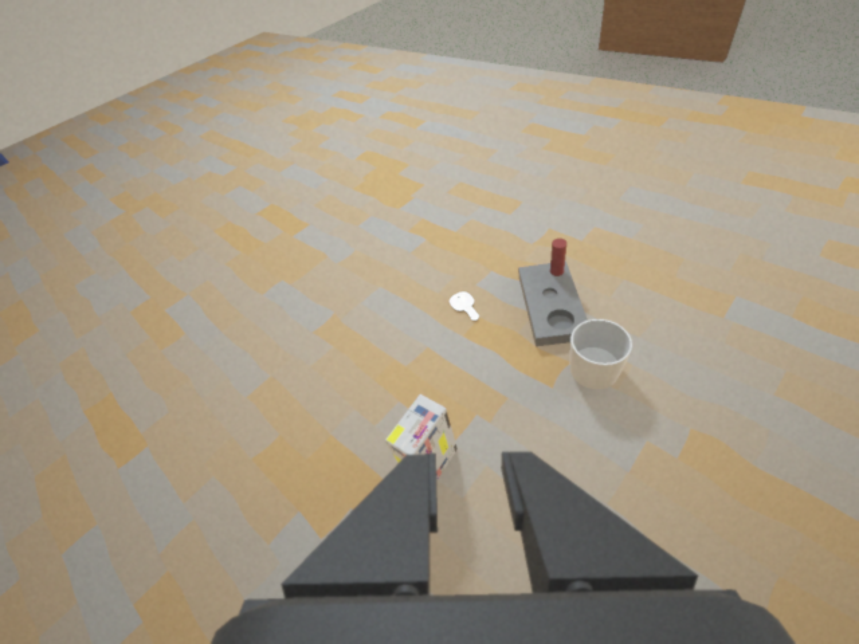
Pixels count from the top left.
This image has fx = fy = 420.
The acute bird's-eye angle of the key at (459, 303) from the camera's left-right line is 63 degrees.
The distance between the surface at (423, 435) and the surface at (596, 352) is 19 cm.
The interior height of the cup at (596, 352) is 4 cm.
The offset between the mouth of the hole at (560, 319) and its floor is 1 cm.
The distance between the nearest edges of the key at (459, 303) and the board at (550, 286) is 5 cm.
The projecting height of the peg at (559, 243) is 4 cm.
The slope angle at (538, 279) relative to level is 0 degrees.
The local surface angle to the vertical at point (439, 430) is 1 degree.
